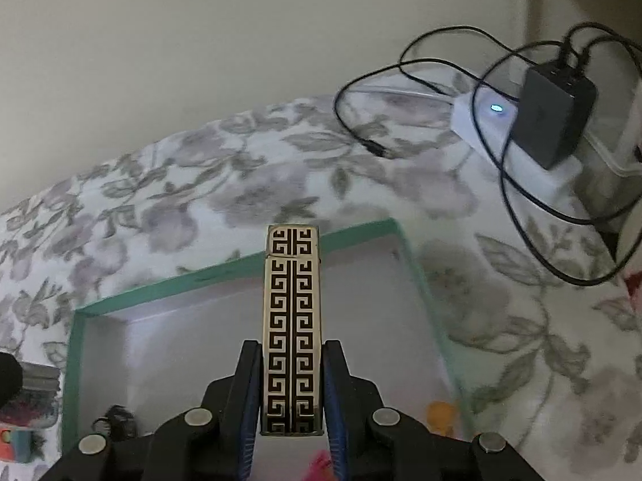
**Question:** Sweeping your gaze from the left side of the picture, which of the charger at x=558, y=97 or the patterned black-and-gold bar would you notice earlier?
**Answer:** The patterned black-and-gold bar

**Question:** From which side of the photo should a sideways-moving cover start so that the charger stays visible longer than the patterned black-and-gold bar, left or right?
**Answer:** Left

